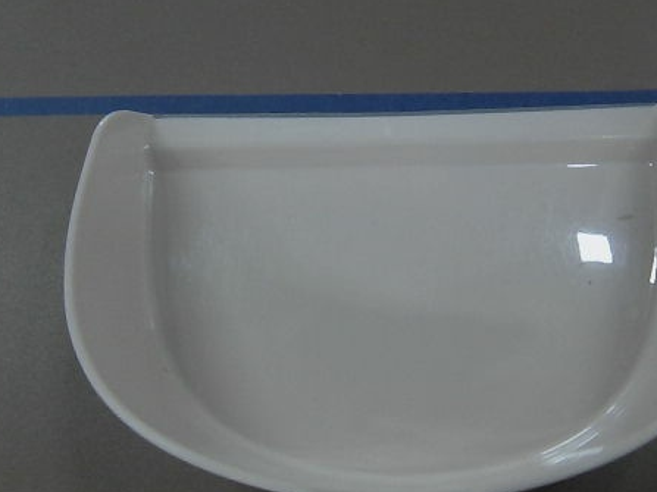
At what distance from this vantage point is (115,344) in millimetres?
246

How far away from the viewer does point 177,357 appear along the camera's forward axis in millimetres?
255

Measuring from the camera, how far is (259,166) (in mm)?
286

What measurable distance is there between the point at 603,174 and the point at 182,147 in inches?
6.72

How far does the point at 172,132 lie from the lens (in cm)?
29.4

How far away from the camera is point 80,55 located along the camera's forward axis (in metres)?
0.336

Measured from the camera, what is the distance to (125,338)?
0.250 m

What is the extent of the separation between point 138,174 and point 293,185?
0.064m

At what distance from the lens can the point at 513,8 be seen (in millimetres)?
315

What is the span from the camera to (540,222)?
0.261 metres

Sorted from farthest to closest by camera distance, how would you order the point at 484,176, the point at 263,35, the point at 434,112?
the point at 263,35, the point at 434,112, the point at 484,176

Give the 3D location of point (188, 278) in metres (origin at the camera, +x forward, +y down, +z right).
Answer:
(0.270, 0.013, -0.054)

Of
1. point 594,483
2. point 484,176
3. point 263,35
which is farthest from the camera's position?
point 263,35

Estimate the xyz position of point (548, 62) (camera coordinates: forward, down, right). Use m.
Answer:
(0.301, -0.081, 0.097)

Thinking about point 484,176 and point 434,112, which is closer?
point 484,176

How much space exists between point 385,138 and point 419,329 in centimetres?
8.2

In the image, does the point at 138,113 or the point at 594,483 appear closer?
the point at 594,483

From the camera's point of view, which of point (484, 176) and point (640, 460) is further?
point (484, 176)

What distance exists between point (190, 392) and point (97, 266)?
59 millimetres

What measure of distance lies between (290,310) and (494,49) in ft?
0.496

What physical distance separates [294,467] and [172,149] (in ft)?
0.465

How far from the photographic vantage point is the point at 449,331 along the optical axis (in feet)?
0.809

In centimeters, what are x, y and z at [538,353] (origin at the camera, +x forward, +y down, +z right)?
(23.9, 3.8, 7.5)
